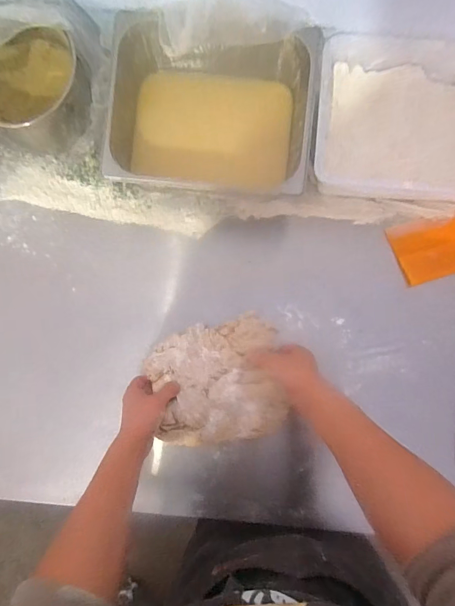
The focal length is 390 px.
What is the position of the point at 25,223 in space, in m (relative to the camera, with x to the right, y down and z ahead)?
(-0.373, -0.138, 0.738)

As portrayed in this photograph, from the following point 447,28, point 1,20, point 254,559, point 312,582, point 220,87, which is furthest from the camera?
point 220,87

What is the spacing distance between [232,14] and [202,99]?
6.45 inches

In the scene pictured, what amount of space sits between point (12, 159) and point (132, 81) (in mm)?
261

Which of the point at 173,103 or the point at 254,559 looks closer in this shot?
the point at 254,559

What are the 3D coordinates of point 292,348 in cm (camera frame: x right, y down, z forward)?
(10.7, 8.0, 63.8)

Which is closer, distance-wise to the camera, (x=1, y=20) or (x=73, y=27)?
(x=1, y=20)

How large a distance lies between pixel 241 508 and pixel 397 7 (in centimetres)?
85.6

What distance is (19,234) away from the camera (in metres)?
0.74

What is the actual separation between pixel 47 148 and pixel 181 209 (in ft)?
0.85

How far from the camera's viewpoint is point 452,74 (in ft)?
2.34

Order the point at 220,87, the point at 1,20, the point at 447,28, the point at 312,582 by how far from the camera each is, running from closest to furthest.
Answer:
the point at 312,582 < the point at 1,20 < the point at 447,28 < the point at 220,87

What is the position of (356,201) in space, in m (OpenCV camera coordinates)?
(0.226, -0.170, 0.731)

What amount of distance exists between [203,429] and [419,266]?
1.570 feet

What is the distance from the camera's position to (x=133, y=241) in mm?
730

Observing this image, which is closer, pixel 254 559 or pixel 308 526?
pixel 254 559

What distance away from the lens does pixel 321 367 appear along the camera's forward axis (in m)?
0.68

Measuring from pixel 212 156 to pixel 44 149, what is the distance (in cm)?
30.2

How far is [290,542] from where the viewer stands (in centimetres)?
56.3

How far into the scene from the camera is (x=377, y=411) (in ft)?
2.22

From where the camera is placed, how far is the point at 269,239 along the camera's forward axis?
2.400ft

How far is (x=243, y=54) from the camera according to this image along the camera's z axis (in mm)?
749

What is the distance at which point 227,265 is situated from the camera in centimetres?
73.0
